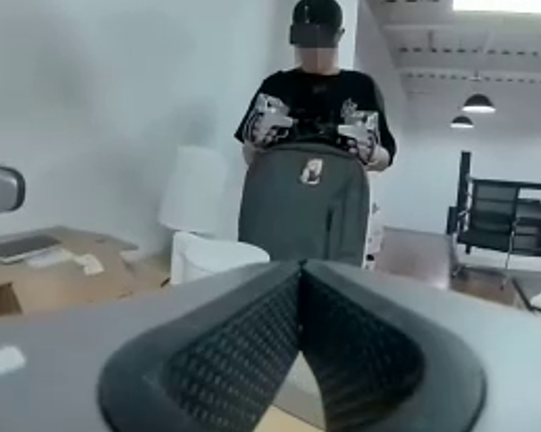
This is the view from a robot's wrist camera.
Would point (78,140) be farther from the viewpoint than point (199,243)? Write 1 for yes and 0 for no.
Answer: 1
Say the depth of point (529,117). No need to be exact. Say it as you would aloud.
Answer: four hundred two centimetres
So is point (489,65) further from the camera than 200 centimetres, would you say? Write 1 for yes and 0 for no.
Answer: 1
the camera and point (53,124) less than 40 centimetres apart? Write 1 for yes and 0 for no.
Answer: 0
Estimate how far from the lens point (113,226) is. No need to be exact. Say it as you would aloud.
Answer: eighty-nine centimetres
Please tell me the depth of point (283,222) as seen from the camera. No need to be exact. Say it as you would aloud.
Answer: seventy-four centimetres
